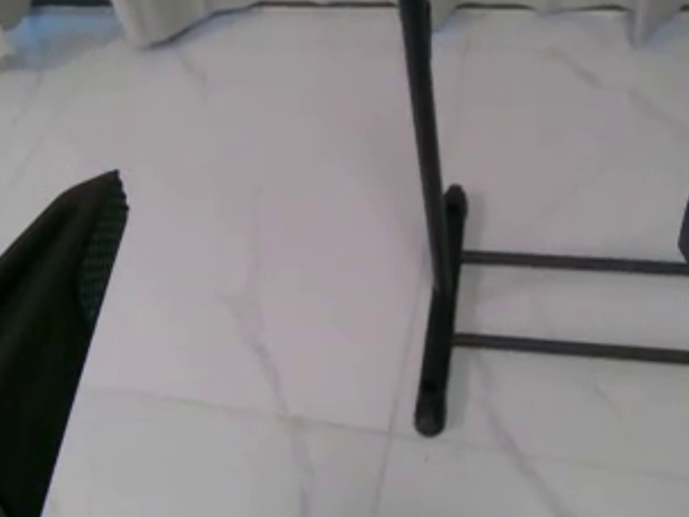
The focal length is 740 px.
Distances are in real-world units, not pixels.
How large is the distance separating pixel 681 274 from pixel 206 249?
0.71 metres

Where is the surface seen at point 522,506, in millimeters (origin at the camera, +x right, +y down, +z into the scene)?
(214, 298, 908)

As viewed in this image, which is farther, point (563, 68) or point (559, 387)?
point (563, 68)

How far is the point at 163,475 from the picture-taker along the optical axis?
995 mm

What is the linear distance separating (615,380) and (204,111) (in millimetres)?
859

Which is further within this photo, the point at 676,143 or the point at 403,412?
the point at 676,143

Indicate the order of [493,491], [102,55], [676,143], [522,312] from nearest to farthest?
[493,491]
[522,312]
[676,143]
[102,55]

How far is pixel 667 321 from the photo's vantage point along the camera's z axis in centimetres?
101.5

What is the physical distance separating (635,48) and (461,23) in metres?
0.33

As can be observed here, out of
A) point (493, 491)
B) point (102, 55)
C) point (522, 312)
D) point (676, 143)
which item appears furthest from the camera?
point (102, 55)

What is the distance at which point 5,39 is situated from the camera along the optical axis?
4.768ft

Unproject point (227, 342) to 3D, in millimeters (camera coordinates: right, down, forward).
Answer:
(-172, 122, 1096)

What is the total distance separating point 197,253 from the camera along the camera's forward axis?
1.20 metres

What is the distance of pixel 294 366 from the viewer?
106.0 cm

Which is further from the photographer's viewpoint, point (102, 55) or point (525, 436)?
point (102, 55)

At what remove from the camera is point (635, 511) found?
2.911 ft

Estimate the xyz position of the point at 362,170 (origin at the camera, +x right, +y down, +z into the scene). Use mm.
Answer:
(30, -150, 1252)

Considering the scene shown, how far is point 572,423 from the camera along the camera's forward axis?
956mm

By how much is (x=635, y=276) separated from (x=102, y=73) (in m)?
1.07

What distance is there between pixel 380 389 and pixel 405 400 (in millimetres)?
37

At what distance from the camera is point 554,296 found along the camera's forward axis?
106.1 centimetres

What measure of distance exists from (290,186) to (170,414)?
0.42 meters

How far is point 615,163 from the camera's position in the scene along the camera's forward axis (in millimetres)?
1184
